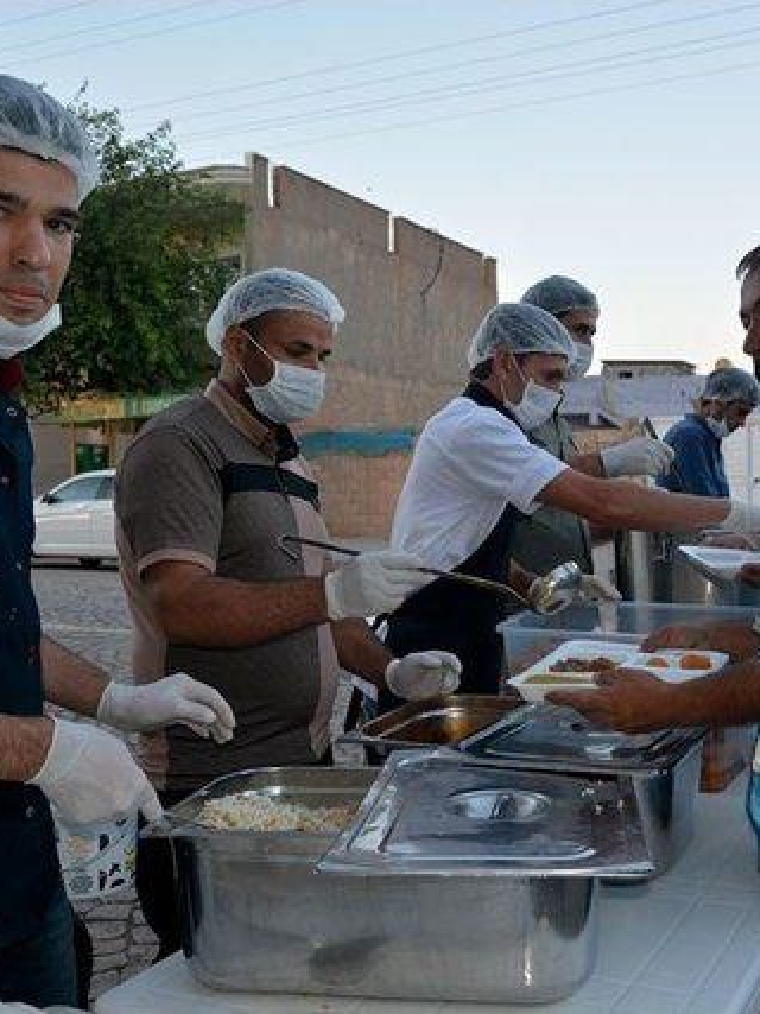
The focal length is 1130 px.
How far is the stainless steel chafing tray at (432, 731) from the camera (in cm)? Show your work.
Opposite edges: (340, 743), (521, 700)
Real span ≈ 37.8 cm
Span in the image = √((521 - 340)² + (743 - 700)²) = 186 px
Distance from the camera = focal length · real span / span in the image = 1130 · 37.8 / 186 = 229.6 cm
